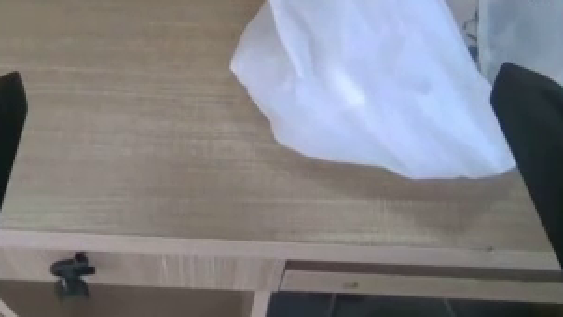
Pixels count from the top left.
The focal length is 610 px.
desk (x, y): (88,122)
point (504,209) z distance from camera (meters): 0.413
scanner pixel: scanner not visible
